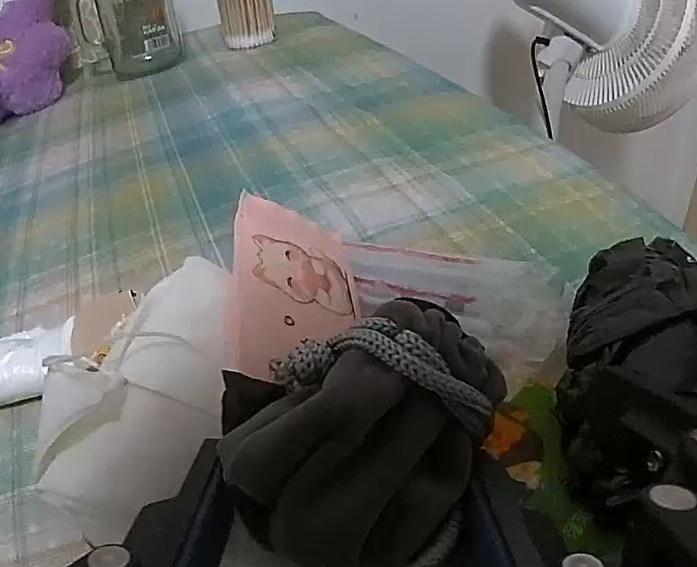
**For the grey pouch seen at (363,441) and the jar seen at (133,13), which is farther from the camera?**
jar

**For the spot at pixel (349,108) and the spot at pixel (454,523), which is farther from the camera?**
spot at pixel (349,108)

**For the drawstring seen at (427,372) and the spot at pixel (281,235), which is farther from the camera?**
spot at pixel (281,235)

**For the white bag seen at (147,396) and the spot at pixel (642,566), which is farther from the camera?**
white bag seen at (147,396)

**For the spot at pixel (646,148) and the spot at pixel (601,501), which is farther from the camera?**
spot at pixel (646,148)

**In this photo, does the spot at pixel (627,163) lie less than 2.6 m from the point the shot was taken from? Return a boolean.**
true

